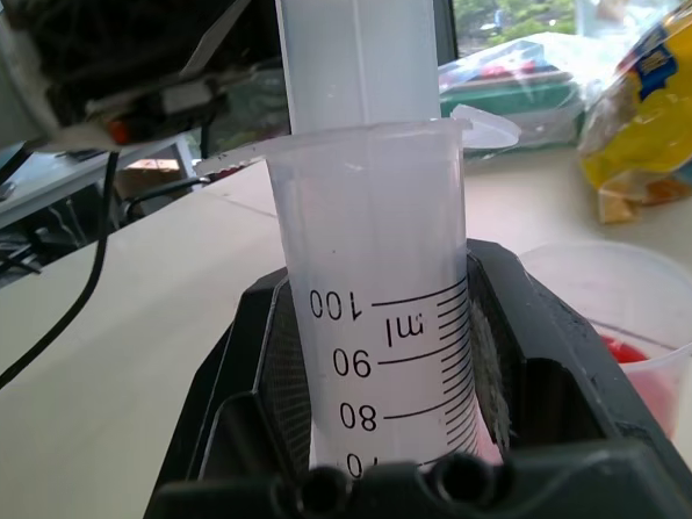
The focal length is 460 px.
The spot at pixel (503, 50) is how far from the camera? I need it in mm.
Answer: roughly 468mm
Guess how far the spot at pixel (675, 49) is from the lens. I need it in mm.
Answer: roughly 312mm
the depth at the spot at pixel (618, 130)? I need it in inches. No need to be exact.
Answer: roughly 14in
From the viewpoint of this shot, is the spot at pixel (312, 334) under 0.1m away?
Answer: yes
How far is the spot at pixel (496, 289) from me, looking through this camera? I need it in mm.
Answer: roughly 74mm
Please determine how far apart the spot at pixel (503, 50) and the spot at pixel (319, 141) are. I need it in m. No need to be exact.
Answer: roughly 0.47m
